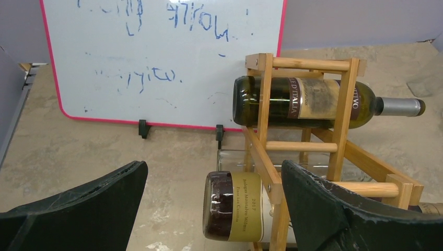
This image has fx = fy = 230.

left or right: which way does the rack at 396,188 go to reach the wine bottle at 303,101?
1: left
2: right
1
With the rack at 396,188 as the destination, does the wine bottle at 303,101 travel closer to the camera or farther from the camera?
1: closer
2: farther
1
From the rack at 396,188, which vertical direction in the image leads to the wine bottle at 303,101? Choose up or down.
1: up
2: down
1
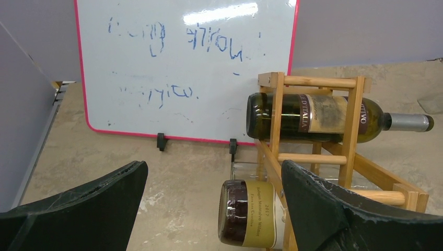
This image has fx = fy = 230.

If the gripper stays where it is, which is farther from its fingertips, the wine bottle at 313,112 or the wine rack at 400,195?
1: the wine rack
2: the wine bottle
2
